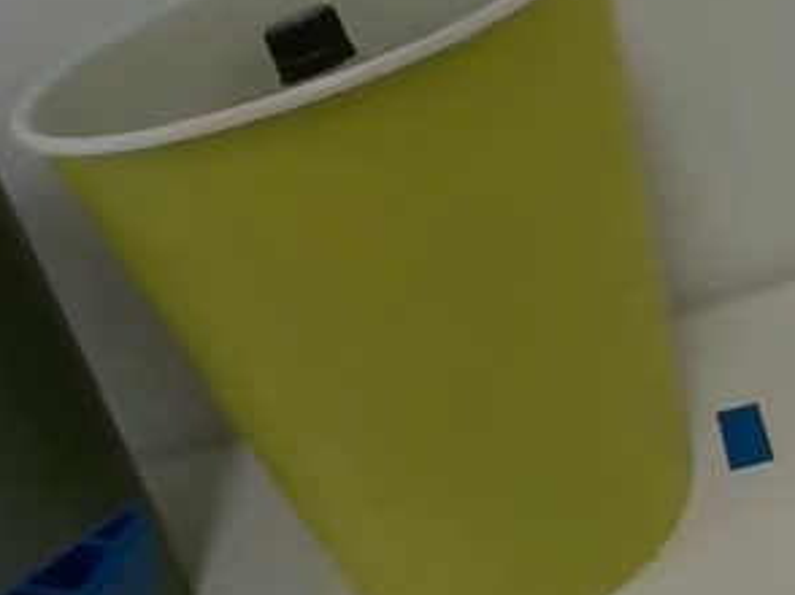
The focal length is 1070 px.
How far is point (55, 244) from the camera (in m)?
0.494
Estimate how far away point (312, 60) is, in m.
0.419
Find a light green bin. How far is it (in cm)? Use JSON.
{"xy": [423, 325], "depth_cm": 32.1}
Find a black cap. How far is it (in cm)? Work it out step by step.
Position in the image: (309, 44)
Opposite edges: (274, 59), (344, 30)
Size in pixels = sqrt((344 - 274)^2 + (59 - 30)^2) = 76 px
Actual size: about 3.1 cm
Distance from the camera = focal length * actual size / size in pixels = 1070 * 3.1 / 76 = 43.6 cm
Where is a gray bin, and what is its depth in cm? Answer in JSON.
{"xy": [4, 409], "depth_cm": 35.8}
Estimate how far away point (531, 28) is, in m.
0.298
